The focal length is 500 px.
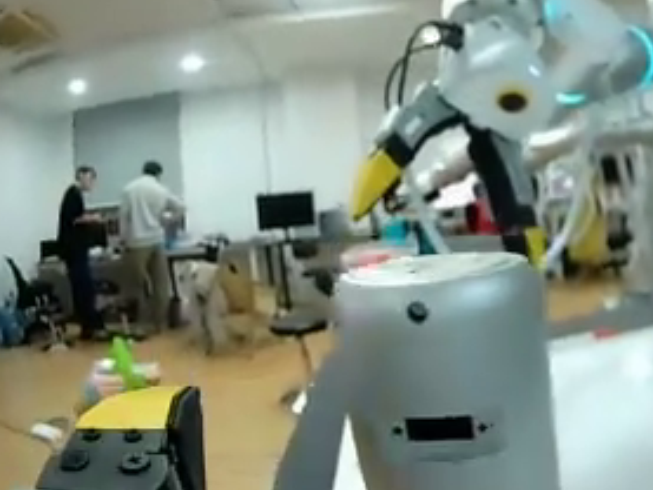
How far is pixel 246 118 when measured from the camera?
5287 mm

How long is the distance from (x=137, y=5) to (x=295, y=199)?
8.070ft

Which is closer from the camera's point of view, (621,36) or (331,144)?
(621,36)

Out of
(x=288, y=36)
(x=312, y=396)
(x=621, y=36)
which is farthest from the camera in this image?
(x=288, y=36)

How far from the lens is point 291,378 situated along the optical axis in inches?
120.20

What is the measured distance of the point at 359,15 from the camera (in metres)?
3.747

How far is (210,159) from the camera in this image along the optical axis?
17.425ft

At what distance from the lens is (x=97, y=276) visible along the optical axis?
475.1cm

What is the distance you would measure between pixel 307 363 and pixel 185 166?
126.10 inches

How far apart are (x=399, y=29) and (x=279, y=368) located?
298.4 centimetres

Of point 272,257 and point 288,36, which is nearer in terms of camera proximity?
point 288,36

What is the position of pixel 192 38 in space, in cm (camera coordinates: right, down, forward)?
(-127.2, -168.1, 399.9)

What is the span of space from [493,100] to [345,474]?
32.2cm

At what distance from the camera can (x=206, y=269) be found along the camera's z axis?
3696 mm

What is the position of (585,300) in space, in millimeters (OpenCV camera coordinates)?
(2027, 490, 3588)

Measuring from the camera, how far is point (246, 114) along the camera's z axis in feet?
17.337

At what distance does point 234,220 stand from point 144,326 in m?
1.496

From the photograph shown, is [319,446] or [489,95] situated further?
[319,446]

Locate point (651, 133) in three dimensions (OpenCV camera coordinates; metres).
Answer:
(1.319, -0.451, 1.695)

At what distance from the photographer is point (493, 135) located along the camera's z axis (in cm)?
37.1

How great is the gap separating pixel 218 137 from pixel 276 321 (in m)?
3.109

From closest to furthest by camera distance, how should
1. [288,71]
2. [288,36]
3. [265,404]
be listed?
1. [265,404]
2. [288,36]
3. [288,71]

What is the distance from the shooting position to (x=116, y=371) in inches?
93.46
